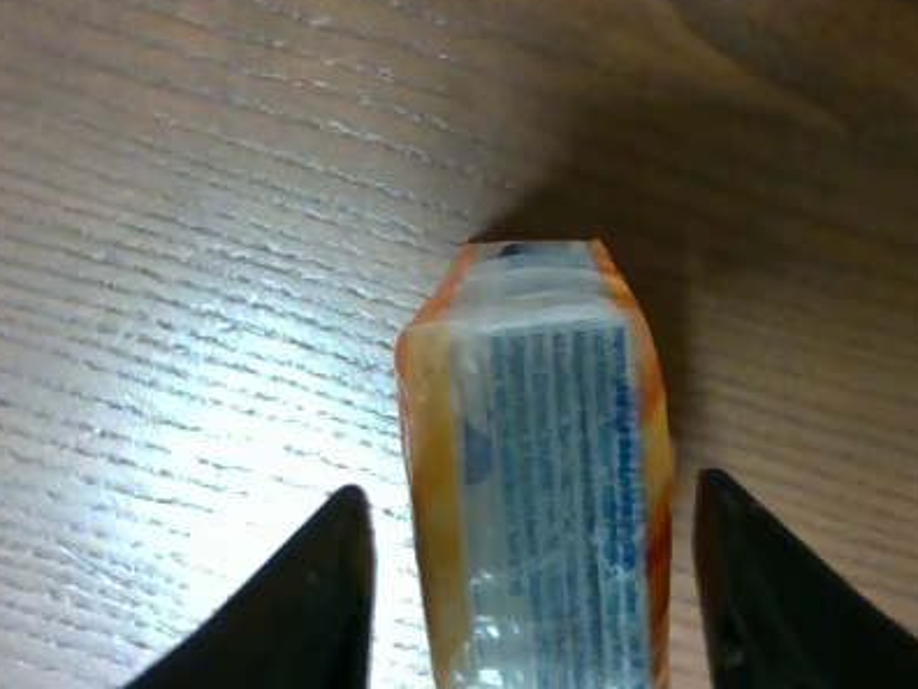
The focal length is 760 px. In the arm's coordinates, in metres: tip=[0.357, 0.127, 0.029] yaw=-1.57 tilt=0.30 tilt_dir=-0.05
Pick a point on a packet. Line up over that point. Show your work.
Packet: pixel (527, 360)
Going straight down, the gripper lands at: (515, 544)
Gap right in the picture ~ 0.001 m
Gap up in the picture ~ 0.028 m
Picture right, in the arm's axes = (cos(yaw), sin(yaw)) = (cos(-1.57), sin(-1.57)) = (0.001, -1.000)
Picture up, in the arm's axes = (-sin(yaw), cos(yaw)) = (1.000, 0.001)
Move = gap right * picture right + gap up * picture up = 0.001 * (0.001, -1.000) + 0.028 * (1.000, 0.001) = (0.028, -0.001) m
Goal = tip + move = (0.357, 0.127) + (0.028, -0.001) = (0.385, 0.126) m
Length of the move = sqrt(0.028**2 + (-0.001)**2) = 0.028 m
Lined up to begin with (within 0.02 m)? 0.028 >= 0.02, so no
